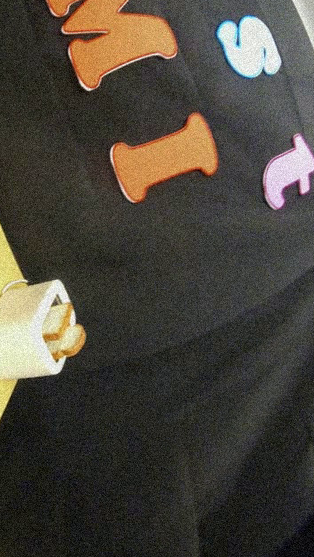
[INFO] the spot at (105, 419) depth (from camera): 72.4 centimetres
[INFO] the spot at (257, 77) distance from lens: 63.5 centimetres
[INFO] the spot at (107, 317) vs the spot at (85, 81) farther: The spot at (107, 317)
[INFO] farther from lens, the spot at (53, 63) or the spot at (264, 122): The spot at (264, 122)
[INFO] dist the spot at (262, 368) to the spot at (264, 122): 68.4 centimetres
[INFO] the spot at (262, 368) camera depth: 74.8 centimetres
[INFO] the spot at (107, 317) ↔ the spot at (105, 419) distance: 31.4 centimetres
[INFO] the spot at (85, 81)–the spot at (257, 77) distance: 56.4 centimetres
